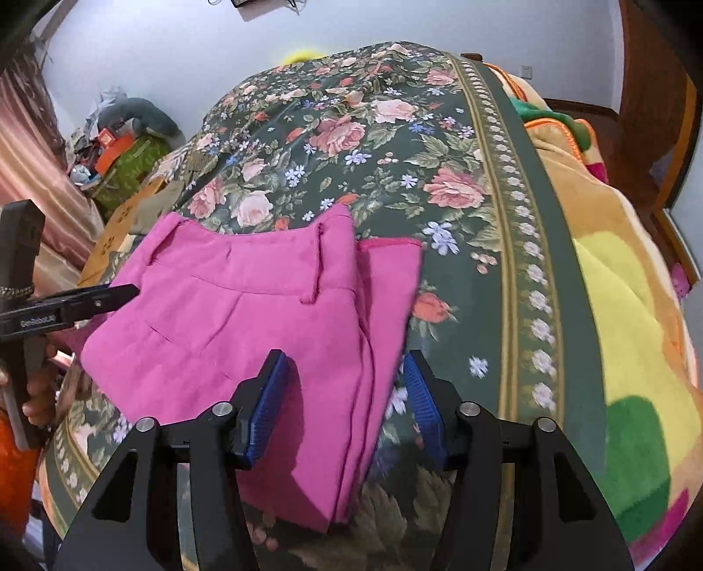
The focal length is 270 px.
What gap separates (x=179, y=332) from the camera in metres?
0.142

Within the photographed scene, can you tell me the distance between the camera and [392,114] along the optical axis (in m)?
0.264

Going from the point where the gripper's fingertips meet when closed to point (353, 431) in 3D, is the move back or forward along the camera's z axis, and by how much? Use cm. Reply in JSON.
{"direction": "back", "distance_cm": 2.9}

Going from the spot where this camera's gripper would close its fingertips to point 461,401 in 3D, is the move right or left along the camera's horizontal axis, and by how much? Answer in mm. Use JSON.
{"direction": "right", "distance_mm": 38}

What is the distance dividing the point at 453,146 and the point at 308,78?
51.7 centimetres

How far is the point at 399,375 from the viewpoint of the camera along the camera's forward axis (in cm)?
11.9

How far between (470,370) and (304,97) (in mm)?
409

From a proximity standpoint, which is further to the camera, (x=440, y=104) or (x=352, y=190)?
(x=440, y=104)

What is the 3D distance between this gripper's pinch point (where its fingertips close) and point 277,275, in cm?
6.4

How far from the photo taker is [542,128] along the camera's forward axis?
0.209 m

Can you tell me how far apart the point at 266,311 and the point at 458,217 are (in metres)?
0.138

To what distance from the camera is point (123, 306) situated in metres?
0.159

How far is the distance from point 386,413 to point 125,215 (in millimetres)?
954

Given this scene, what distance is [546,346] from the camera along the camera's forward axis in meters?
0.111

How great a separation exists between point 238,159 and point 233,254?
0.727 ft

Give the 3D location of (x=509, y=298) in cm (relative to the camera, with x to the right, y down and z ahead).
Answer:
(9.2, 0.4, 13.1)

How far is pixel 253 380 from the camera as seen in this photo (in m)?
0.093

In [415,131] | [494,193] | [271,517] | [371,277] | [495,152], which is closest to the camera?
[271,517]

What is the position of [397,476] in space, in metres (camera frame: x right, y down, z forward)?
(0.022, 0.076, 0.091)

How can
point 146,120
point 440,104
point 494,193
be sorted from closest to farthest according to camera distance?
point 494,193
point 440,104
point 146,120

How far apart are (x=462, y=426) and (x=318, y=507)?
66 mm

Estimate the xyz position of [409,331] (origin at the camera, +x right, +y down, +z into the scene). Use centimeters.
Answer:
(3.3, 2.0, 13.3)

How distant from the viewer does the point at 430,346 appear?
0.412ft

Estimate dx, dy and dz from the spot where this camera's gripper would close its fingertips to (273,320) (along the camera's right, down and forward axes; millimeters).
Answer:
(-37, -22, 6)

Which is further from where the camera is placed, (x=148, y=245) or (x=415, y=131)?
(x=415, y=131)

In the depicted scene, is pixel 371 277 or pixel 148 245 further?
pixel 148 245

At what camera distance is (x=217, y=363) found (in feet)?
0.421
